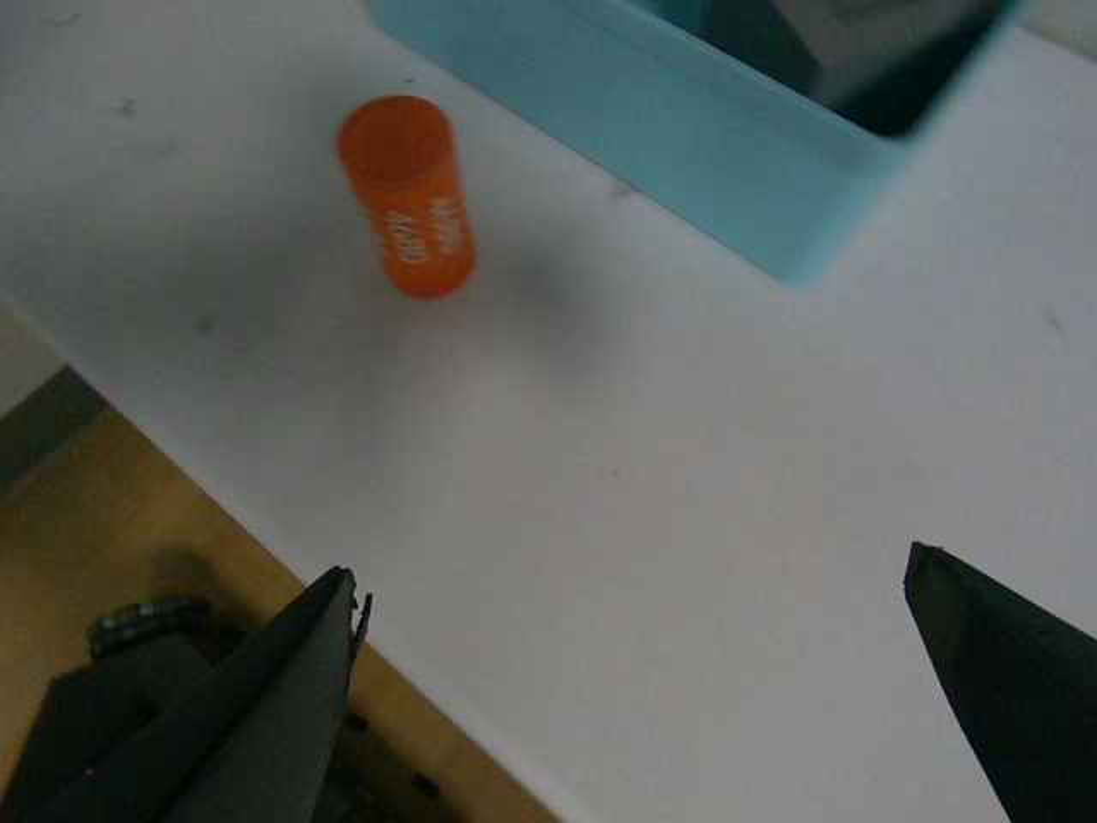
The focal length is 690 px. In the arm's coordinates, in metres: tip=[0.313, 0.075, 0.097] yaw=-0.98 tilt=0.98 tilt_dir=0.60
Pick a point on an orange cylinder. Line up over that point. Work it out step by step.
Orange cylinder: pixel (398, 153)
Going straight down, the gripper lands at: (575, 685)
Error right in the picture: about -0.070 m
Error up in the picture: about 0.185 m
Picture right, in the arm's axes = (cos(yaw), sin(yaw)) = (cos(-0.98), sin(-0.98)) = (0.557, -0.830)
Picture up, in the arm's axes = (-sin(yaw), cos(yaw)) = (0.830, 0.557)
Move = error right * picture right + error up * picture up = -0.070 * (0.557, -0.830) + 0.185 * (0.830, 0.557) = (0.115, 0.161) m
Goal = tip + move = (0.313, 0.075) + (0.115, 0.161) = (0.428, 0.236) m
Distance to move = sqrt(0.115^2 + 0.161^2) = 0.198 m
Lined up before the move (within 0.02 m)? 0.198 >= 0.02, so no
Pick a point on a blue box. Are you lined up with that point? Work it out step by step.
Blue box: pixel (772, 172)
Going straight down, the gripper lands at: (575, 685)
Error right in the picture: about 0.080 m
Error up in the picture: about 0.189 m
Picture right, in the arm's axes = (cos(yaw), sin(yaw)) = (cos(-0.98), sin(-0.98)) = (0.557, -0.830)
Picture up, in the arm's axes = (-sin(yaw), cos(yaw)) = (0.830, 0.557)
Move = error right * picture right + error up * picture up = 0.080 * (0.557, -0.830) + 0.189 * (0.830, 0.557) = (0.201, 0.039) m
Goal = tip + move = (0.313, 0.075) + (0.201, 0.039) = (0.514, 0.114) m
Distance to move = sqrt(0.201^2 + 0.039^2) = 0.205 m
Lined up (within 0.02 m)? 0.205 >= 0.02, so no
